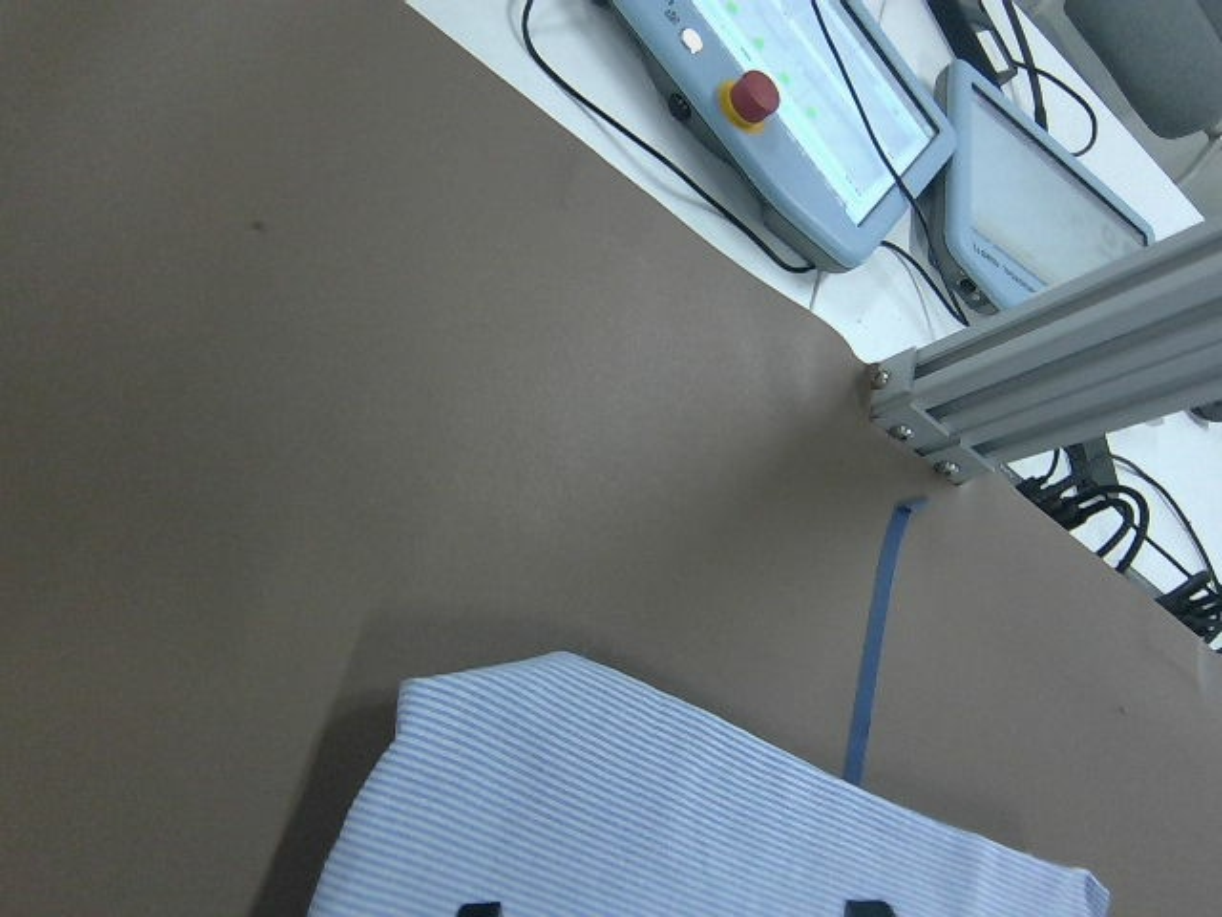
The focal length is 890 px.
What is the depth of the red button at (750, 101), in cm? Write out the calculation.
Actual size ≈ 2.9 cm
Opposite edges: (738, 114), (772, 80)
Size in the image = √((772 − 738)² + (114 − 80)²) = 48 px
Depth = focal length × actual size ÷ size in the image = 890 × 2.9 ÷ 48 = 53.8 cm
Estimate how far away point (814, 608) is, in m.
0.351
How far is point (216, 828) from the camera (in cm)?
21.5
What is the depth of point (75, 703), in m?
0.206
